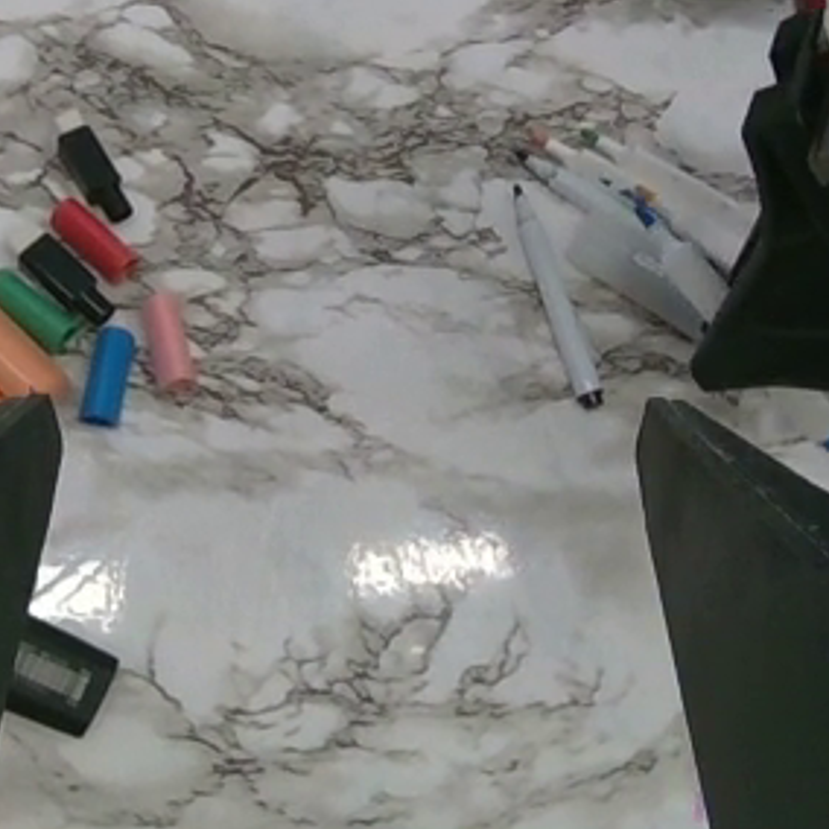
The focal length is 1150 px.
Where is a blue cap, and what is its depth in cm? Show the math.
Position in the image: (112, 354)
Endpoints: (96, 425), (119, 328)
Apparent size = √((119 - 96)² + (425 - 328)²) = 100 px
Real size ≈ 3.1 cm
Depth = focal length · real size / apparent size = 1150 · 3.1 / 100 = 35.6 cm
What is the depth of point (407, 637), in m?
0.362
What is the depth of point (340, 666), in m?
0.353
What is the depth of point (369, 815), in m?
0.339
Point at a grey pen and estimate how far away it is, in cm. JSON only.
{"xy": [573, 345], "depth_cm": 40.7}
